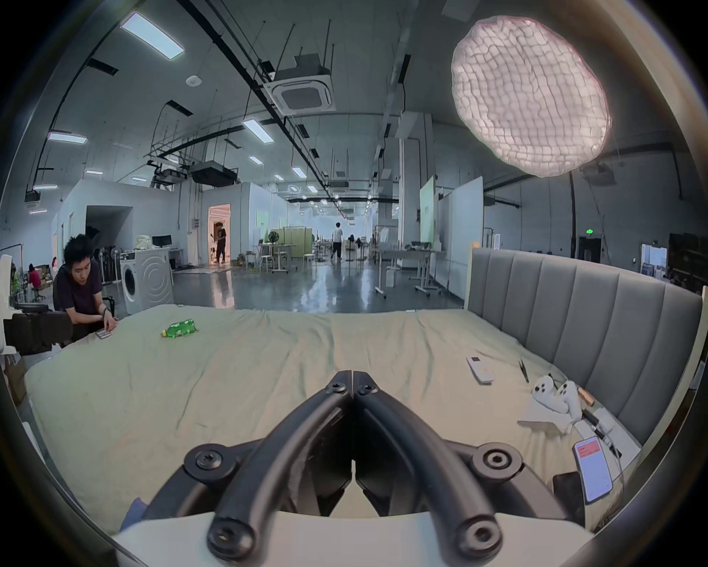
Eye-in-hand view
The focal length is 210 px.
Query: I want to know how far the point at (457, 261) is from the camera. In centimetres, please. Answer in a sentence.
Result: The estimated depth of the point at (457, 261) from the camera is 315.7 centimetres.
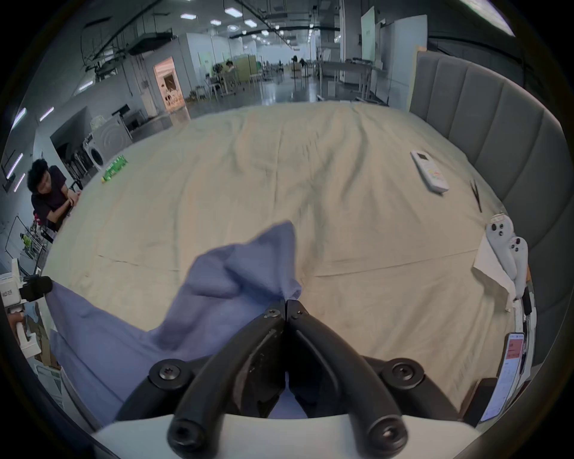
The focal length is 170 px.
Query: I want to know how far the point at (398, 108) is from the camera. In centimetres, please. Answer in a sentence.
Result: The estimated depth of the point at (398, 108) from the camera is 185.9 centimetres.
